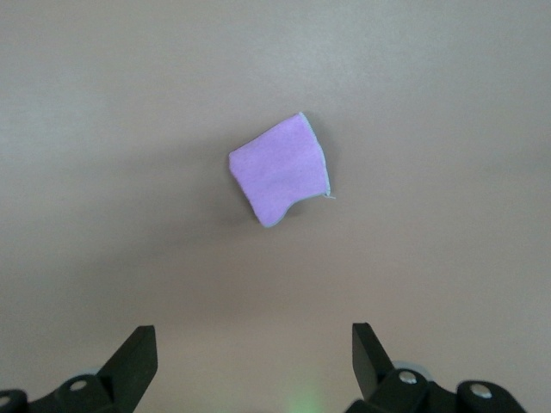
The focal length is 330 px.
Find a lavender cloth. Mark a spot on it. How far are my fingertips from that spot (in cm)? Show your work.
Where the fingertips would meet: at (255, 329), depth ≈ 16.4 cm
Lavender cloth: at (280, 171), depth ≈ 44.8 cm
Ahead = object depth - fingertip depth = 44.8 - 16.4 = 28.4 cm
Right of the fingertips ≈ 1.4 cm
Down from the fingertips ≈ -10.8 cm
Distance = √(ahead² + right² + down²) = √(28.4² + 1.4² + (-10.8)²) = 30.4 cm
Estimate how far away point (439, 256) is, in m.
0.520
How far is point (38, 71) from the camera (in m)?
0.437
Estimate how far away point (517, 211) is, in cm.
49.6
